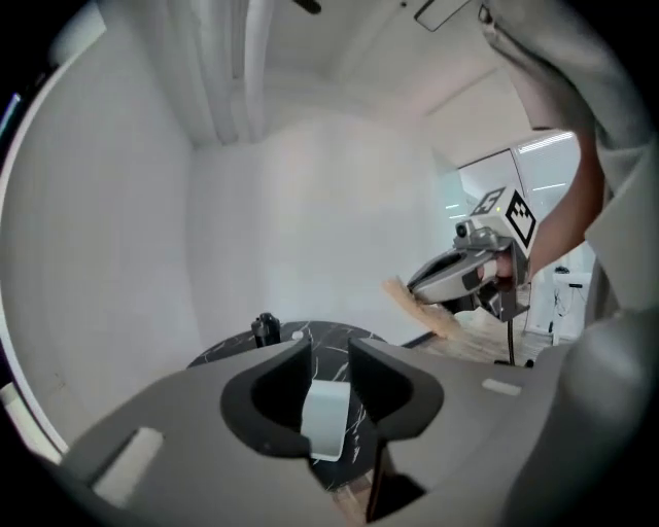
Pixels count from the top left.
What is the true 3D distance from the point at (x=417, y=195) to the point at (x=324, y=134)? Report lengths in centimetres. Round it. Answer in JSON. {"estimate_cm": 109}
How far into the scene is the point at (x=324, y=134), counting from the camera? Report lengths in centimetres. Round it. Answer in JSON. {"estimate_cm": 115}
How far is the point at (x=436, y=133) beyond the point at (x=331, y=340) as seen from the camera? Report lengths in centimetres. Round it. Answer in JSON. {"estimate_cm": 98}
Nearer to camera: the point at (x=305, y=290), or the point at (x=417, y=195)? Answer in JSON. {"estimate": "point at (x=305, y=290)"}
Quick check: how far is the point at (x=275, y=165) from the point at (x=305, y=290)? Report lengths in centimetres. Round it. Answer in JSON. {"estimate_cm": 96}
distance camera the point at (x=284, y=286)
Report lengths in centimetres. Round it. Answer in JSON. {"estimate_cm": 103}
